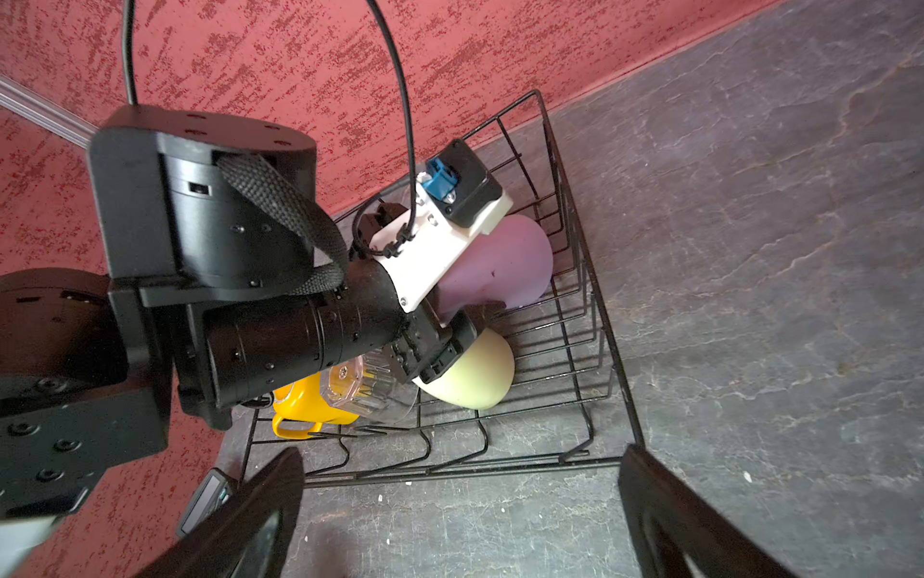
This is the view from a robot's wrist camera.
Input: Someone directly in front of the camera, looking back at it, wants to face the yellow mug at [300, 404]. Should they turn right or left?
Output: Right.
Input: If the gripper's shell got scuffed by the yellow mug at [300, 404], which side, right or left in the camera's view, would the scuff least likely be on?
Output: Right.
